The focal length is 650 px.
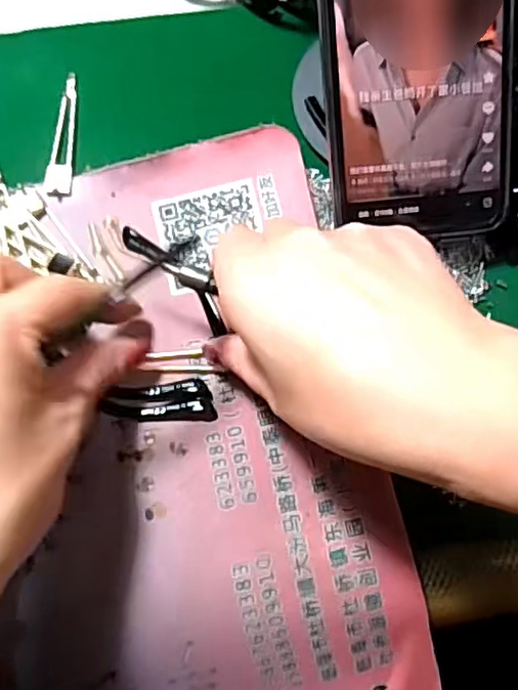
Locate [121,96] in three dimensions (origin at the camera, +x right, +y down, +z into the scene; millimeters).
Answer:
(-69, -127, 335)

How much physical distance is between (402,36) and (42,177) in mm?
181

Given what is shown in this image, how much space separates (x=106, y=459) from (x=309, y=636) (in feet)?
0.378

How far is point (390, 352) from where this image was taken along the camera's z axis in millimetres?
190

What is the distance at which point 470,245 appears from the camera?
29.9 centimetres

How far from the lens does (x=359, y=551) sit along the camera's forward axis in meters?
0.274

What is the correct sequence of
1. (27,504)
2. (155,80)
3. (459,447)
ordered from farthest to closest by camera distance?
(155,80)
(27,504)
(459,447)

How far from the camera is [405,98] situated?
0.260m

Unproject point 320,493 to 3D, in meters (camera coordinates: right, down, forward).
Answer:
(0.028, 0.065, 0.283)

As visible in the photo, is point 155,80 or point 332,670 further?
point 155,80

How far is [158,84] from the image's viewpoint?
0.339 meters

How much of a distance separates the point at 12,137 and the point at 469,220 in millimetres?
224

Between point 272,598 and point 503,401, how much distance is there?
145 millimetres

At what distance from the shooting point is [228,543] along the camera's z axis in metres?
0.280

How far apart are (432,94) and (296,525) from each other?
191 millimetres

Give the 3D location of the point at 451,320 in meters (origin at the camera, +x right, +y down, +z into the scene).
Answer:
(0.059, -0.007, 0.193)

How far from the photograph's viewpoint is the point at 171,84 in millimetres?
340

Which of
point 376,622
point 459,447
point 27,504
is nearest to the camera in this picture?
point 459,447

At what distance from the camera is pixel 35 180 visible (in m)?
0.320

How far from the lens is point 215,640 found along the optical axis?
0.276 meters

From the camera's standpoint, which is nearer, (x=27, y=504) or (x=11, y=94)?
(x=27, y=504)

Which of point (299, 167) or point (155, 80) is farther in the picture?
point (155, 80)

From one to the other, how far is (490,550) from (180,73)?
0.919ft
